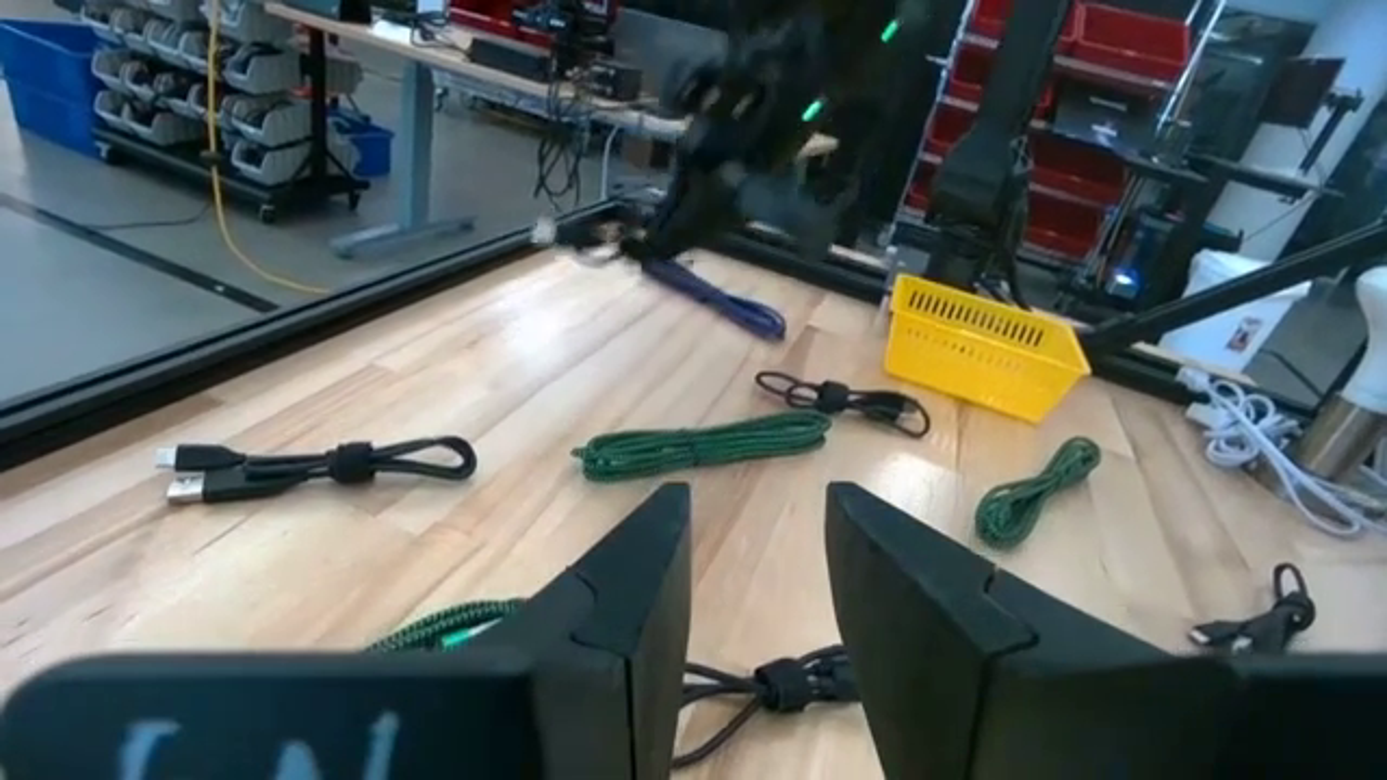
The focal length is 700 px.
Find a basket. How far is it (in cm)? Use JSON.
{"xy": [989, 354], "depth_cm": 53.2}
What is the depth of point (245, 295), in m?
2.246
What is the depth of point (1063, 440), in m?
0.536
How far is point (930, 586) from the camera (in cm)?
7.0
